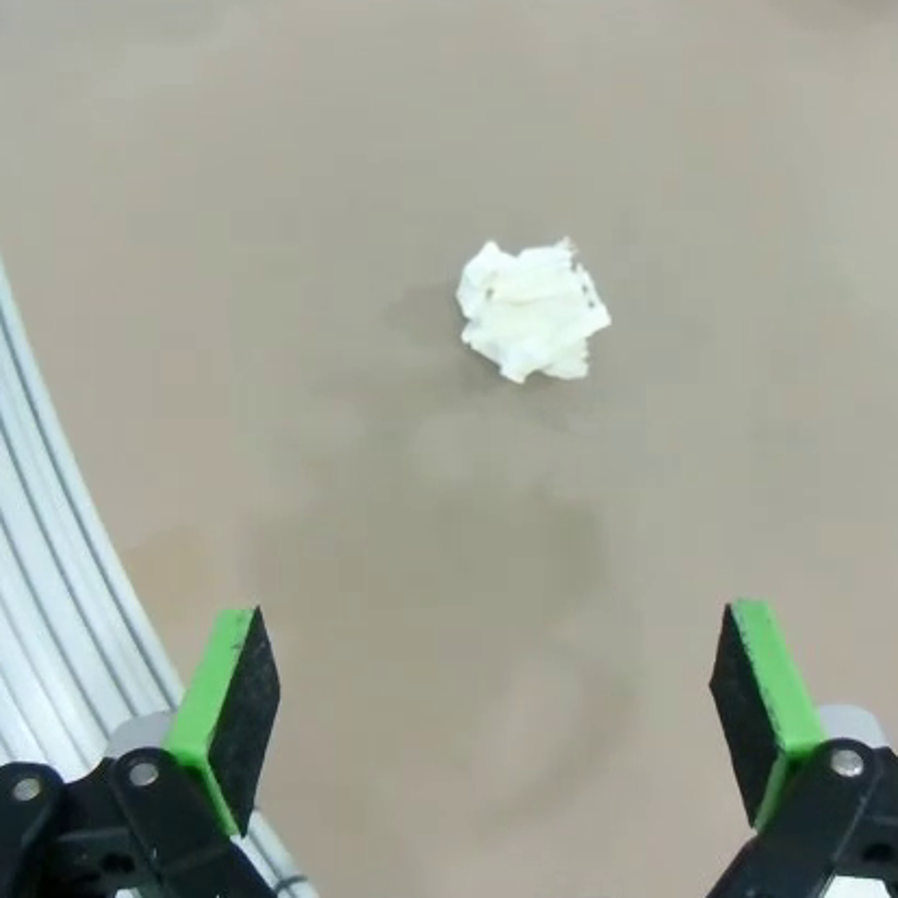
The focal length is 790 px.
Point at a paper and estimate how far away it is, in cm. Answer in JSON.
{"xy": [534, 309], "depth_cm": 35.6}
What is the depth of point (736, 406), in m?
0.393
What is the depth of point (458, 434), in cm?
37.5
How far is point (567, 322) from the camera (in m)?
0.354
